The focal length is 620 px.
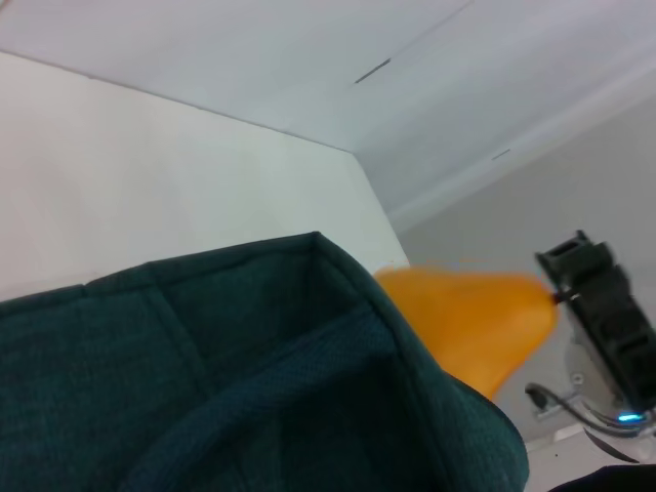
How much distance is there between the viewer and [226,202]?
54.6 centimetres

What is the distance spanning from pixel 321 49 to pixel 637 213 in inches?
46.40

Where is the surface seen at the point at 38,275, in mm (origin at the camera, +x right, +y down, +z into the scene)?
(-155, 14, 346)

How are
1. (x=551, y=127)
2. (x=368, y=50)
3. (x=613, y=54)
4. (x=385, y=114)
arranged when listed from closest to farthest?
(x=368, y=50) → (x=385, y=114) → (x=613, y=54) → (x=551, y=127)

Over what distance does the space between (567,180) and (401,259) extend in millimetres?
821

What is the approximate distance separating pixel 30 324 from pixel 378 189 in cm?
89.8

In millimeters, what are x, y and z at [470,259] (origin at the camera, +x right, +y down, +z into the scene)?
(388, 28, 1628)

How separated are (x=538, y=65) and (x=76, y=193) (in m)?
0.68

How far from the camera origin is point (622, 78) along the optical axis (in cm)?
111.6

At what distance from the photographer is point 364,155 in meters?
0.93

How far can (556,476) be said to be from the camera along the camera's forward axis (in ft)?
5.51

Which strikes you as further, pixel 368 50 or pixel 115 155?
pixel 368 50

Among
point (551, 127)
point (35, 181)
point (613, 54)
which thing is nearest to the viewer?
point (35, 181)

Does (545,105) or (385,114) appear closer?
(385,114)

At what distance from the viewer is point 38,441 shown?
27.5cm

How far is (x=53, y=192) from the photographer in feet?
1.26

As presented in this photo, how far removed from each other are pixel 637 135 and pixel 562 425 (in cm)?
76.2

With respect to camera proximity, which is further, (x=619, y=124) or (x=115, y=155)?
(x=619, y=124)

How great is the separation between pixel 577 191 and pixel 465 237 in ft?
0.94

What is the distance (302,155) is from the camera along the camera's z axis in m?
0.74

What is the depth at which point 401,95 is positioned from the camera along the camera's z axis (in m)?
0.76

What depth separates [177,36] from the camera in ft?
1.52

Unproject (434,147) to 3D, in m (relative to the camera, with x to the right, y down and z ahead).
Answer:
(0.185, -0.169, 1.035)
